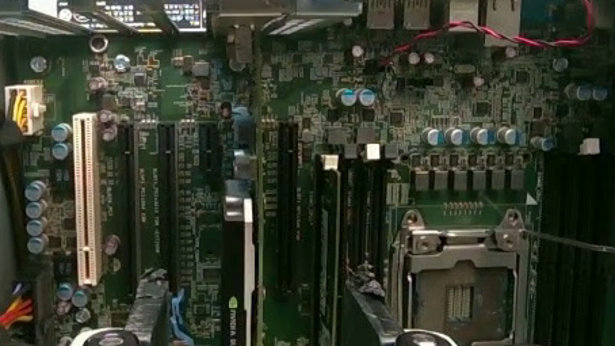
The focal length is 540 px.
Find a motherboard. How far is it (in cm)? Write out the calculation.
Pixel: (366, 156)
Edges: (26, 237), (542, 199)
Size in the image = sqrt((542 - 26)^2 + (237 - 199)^2) = 517 px
True size ≈ 27.5 cm
Distance = focal length * true size / size in the image = 540 * 27.5 / 517 = 28.7 cm
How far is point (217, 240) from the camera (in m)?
0.28
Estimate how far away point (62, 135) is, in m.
0.27
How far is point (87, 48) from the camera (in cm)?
26.9
